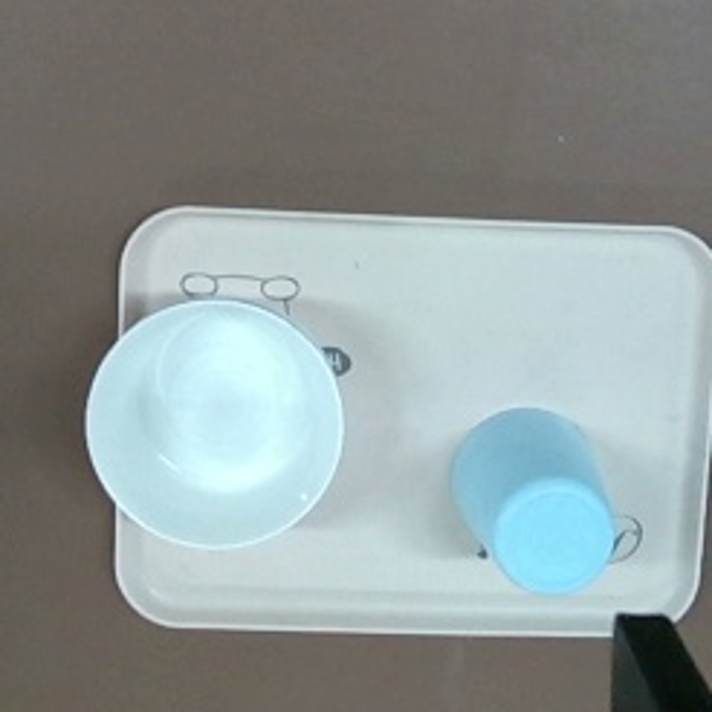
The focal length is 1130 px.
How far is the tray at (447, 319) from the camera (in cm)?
60.2
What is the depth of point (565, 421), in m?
0.579
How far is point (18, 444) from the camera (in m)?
0.576
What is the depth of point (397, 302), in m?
0.573
